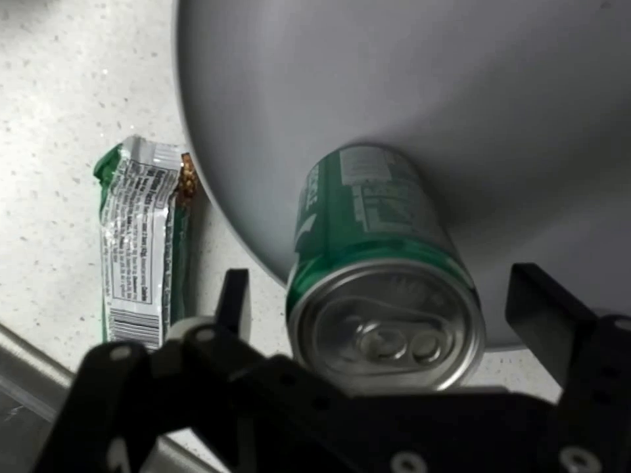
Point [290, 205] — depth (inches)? 8.9 in
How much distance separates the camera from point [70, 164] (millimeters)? 225 mm
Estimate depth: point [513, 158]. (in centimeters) 21.8 cm
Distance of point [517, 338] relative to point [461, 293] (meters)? 0.140 m
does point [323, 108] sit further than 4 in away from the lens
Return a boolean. true
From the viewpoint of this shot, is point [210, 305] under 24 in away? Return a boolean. true
